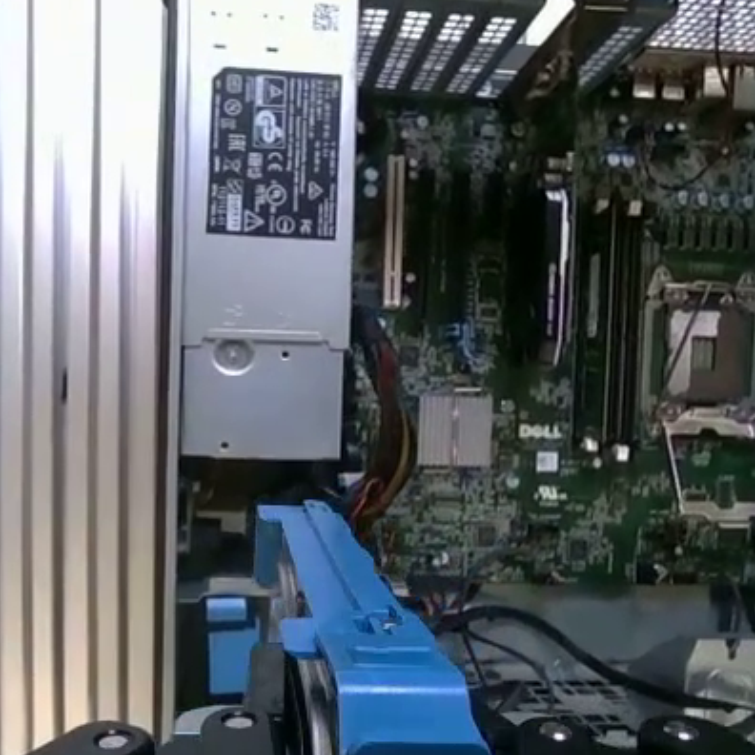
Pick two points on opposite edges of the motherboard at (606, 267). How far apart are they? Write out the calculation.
Real size ~ 29.8 cm
Edge pixels: (606, 96), (606, 582)
Size in pixels = 582 - 96 = 486 px
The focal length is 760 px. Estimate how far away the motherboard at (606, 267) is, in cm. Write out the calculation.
Depth = focal length * real size / size in pixels = 760 * 29.8 / 486 = 46.6 cm
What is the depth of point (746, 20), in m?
0.38
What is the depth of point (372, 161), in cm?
44.7
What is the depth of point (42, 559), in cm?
47.0
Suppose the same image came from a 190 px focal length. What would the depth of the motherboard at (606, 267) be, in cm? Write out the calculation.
Depth = focal length * real size / size in pixels = 190 * 29.8 / 486 = 11.7 cm
